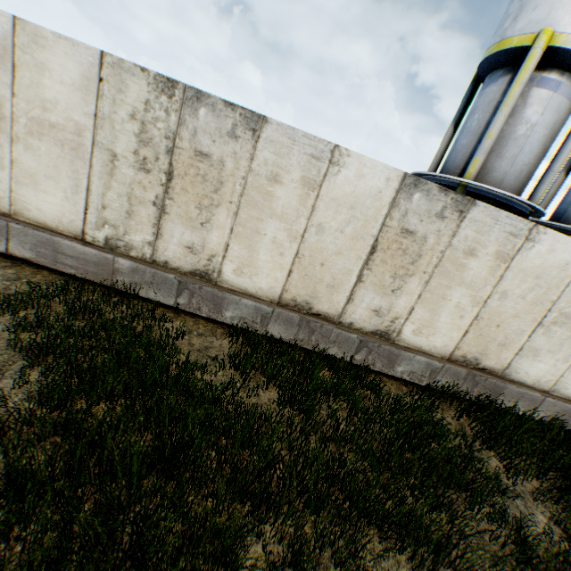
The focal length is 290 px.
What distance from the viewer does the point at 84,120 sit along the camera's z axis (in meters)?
4.46

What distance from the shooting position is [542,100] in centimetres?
955

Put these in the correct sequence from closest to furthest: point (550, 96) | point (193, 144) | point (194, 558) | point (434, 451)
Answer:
point (194, 558) → point (434, 451) → point (193, 144) → point (550, 96)

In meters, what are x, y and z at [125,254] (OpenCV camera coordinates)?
(-2.91, -0.56, 5.19)

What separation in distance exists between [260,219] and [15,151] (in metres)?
4.07

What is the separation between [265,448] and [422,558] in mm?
1881

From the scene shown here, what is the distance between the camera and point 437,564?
3008 millimetres

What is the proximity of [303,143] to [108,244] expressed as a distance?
12.6ft

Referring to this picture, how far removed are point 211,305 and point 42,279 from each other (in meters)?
3.01

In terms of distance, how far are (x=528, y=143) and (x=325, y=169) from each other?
997cm

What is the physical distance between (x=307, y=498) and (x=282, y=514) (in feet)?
0.95

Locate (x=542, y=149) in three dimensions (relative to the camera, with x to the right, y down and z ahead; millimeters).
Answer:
(9192, -4859, 10195)

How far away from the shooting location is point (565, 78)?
367 inches

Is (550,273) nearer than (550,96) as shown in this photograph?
Yes

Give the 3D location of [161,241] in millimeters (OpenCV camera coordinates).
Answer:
(-2206, -789, 5098)

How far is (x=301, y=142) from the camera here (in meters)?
4.52

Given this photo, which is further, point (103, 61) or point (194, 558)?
point (103, 61)

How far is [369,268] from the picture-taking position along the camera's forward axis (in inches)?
206

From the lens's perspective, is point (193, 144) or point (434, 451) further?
point (193, 144)

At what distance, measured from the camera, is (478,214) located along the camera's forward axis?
4863 millimetres

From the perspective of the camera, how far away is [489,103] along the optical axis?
10406mm

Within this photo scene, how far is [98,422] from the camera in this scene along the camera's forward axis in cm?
274

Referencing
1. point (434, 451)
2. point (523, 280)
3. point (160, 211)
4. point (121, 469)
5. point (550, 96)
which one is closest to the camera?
point (121, 469)
